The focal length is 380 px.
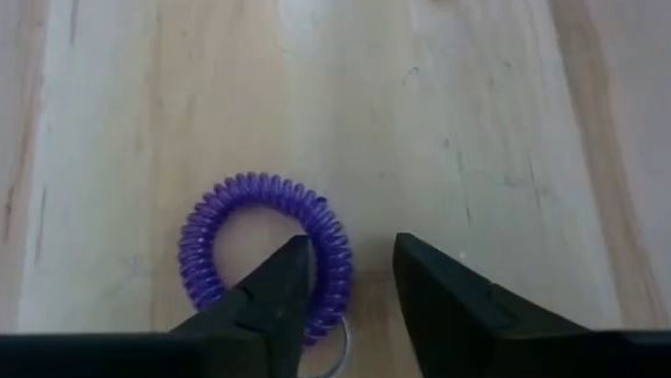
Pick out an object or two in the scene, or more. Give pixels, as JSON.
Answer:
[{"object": "ring", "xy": [336, 276]}, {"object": "purple coiled band", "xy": [258, 255]}]

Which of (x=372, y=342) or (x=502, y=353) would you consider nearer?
(x=502, y=353)

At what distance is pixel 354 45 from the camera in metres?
0.13

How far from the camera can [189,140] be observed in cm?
13.2

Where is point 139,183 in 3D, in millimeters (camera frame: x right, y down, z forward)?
(-69, -2, 131)

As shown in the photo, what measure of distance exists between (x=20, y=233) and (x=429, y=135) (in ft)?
0.48

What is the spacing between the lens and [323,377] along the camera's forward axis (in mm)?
110

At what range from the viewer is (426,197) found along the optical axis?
12.2 cm

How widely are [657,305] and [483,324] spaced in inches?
3.30

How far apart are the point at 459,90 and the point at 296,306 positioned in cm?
8.9

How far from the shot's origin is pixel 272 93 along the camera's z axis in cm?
13.2

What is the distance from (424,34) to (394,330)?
9.7 centimetres

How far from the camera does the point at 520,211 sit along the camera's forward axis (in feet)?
0.39

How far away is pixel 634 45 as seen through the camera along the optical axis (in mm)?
125

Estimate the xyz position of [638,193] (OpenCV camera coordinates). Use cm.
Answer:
(9.1, 0.1, 11.7)

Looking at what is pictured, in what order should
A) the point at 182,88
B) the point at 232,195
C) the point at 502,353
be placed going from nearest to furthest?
the point at 502,353
the point at 232,195
the point at 182,88

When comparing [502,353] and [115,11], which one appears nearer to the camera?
[502,353]

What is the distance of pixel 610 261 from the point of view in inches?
4.48
